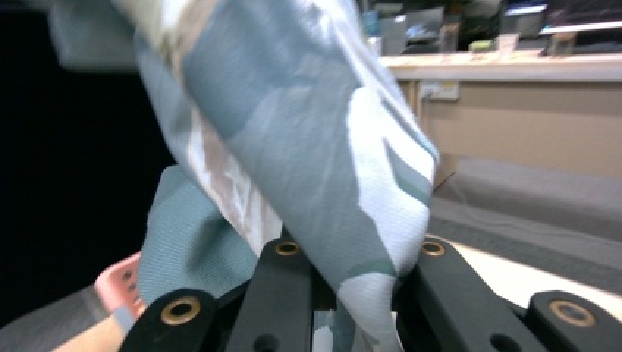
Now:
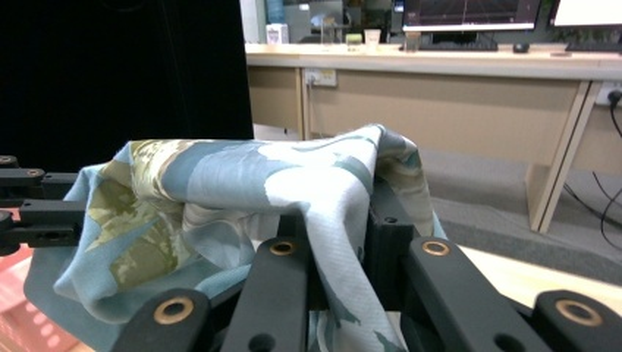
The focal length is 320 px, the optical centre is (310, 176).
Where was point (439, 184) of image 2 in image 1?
[581, 214]
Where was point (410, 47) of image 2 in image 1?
[559, 52]
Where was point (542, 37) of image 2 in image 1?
out of view
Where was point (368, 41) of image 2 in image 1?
[502, 48]
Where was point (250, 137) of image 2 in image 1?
hidden
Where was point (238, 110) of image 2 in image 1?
hidden
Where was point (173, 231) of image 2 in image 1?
out of view
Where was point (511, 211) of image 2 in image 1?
out of view
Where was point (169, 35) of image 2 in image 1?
hidden
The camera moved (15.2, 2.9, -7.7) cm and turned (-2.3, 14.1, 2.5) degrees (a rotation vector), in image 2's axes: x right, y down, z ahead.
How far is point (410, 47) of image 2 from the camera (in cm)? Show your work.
In image 1: (559, 52)
Lens distortion: small
Corrected for the turn = (559, 52) rotated by (2.3, -14.1, -2.5) degrees = (449, 47)
Disparity in x = 449 − 410 = 39 px
Pixels from centre = 449 − 310 = 139 px
Depth = (focal length × move right − pixels from centre × move ahead) ÷ disparity = (320 × 15.2 − 139 × (-7.7)) ÷ 39 = (4864 − (-1070.3)) ÷ 39 = 5934.3 ÷ 39 = 152.2 cm
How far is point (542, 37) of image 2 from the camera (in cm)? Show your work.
In image 1: out of view, so can't triangulate
Estimated depth ≈ 151.1 cm
